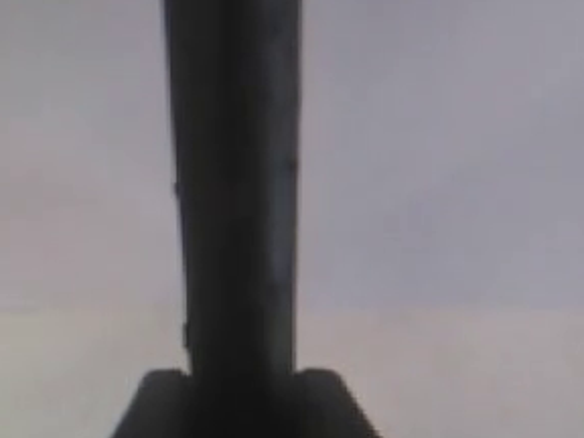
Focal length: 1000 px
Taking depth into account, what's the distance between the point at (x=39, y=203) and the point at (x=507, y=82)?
2.3 inches.

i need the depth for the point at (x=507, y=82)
4.7 inches.

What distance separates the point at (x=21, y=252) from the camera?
5.1 inches.

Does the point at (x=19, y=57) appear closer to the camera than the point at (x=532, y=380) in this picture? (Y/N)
Y.

